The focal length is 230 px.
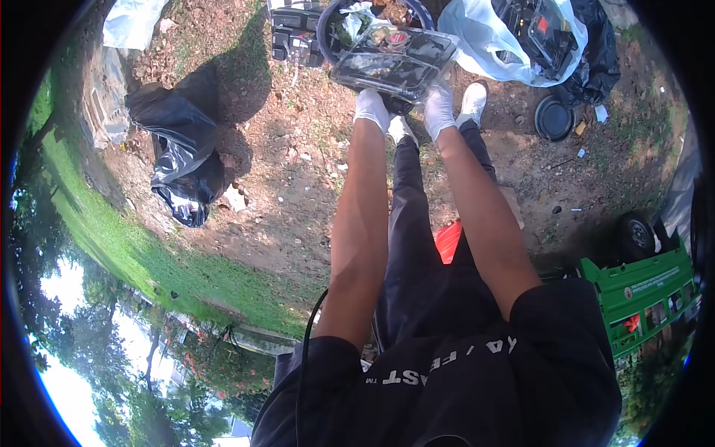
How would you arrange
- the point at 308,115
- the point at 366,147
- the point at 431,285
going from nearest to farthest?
the point at 366,147, the point at 431,285, the point at 308,115

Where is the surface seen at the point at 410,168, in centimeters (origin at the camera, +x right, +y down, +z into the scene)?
(19.1, -23.8, 85.8)

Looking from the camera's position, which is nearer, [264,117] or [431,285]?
[431,285]

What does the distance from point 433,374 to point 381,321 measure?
0.290m

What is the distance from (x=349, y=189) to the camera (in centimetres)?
35.1

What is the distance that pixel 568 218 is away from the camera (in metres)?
1.220

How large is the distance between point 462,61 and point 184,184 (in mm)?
1664

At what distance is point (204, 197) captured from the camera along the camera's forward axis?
1.219 metres

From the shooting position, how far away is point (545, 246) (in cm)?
147.3

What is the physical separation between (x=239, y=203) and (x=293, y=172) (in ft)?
2.387

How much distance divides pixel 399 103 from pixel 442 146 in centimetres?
12.4

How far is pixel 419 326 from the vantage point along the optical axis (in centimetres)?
41.7

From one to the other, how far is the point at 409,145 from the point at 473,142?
0.300 m

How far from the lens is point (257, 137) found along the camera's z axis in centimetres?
126.2

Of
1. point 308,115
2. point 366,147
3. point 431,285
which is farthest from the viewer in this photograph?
point 308,115

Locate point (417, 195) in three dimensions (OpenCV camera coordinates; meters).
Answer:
(0.186, -0.113, 0.732)

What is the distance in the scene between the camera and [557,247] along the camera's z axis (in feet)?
4.744

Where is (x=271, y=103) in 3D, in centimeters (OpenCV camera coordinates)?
(-50.0, -70.3, 106.2)

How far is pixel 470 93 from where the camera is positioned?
0.811 m

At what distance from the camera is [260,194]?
66.58 inches

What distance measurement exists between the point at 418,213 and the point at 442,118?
1.146 feet
